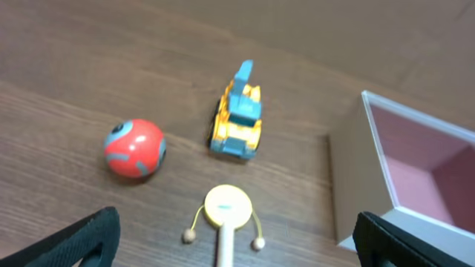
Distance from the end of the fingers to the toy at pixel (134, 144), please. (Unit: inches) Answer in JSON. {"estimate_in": 6}
